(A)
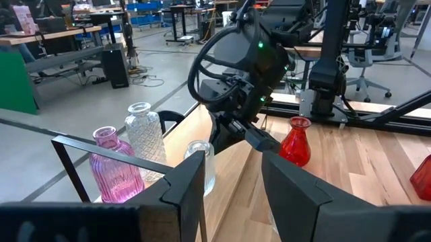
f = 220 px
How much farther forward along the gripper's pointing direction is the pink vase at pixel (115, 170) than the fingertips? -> Estimated 16.1 centimeters.
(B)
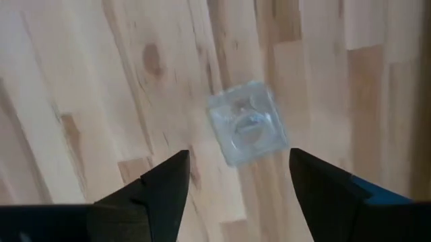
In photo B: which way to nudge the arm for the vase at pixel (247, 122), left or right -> I'd say right.
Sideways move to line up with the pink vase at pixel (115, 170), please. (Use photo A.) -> 15.0 centimeters left or so.
